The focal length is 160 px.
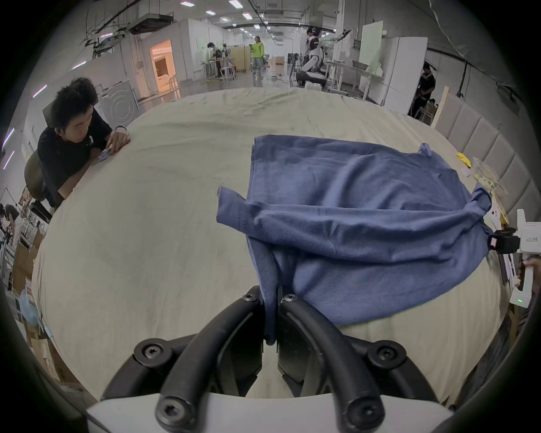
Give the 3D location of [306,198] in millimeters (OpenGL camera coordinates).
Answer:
(43, 23, -191)

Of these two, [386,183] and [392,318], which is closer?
[392,318]

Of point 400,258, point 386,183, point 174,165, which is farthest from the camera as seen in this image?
point 174,165

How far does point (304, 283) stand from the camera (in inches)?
5.20

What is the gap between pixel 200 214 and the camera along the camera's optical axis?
190 mm

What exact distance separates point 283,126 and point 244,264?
318mm

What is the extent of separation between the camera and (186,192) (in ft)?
0.696

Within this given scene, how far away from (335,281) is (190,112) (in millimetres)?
625

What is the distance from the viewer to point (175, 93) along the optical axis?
333.8 centimetres

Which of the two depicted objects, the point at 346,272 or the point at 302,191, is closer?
the point at 346,272

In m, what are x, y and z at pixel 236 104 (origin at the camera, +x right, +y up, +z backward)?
(-0.114, 0.380, -0.450)

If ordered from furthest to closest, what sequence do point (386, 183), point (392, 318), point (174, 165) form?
point (174, 165) → point (386, 183) → point (392, 318)

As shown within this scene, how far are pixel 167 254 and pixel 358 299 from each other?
0.208 m

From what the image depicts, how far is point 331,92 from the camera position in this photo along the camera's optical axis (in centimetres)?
269.7

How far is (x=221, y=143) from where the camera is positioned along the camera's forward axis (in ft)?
0.945

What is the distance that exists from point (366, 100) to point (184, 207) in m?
4.136

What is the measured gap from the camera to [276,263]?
13.6 centimetres

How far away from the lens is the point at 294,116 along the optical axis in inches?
14.79

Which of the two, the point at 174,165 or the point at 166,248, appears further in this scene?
the point at 174,165

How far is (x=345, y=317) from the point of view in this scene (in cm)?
11.6

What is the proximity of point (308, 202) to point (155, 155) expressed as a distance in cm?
34.1

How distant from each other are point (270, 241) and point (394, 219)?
0.506ft

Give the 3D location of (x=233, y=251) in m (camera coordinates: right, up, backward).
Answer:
(-0.039, -0.036, -0.164)
